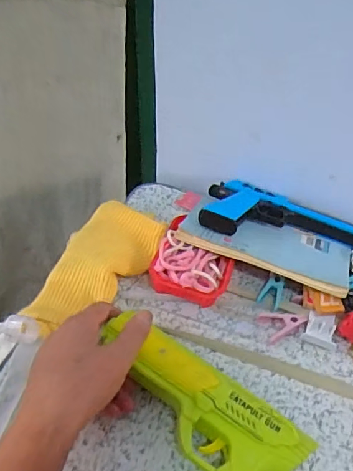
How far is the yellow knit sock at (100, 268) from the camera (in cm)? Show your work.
Endpoints: (140, 212), (44, 335)
True size ≈ 16.7 cm
Size in pixels = √((140 - 44)² + (335 - 212)²) = 156 px
Focal length ≈ 460 px
Depth = focal length × true size / size in pixels = 460 × 16.7 / 156 = 49.2 cm
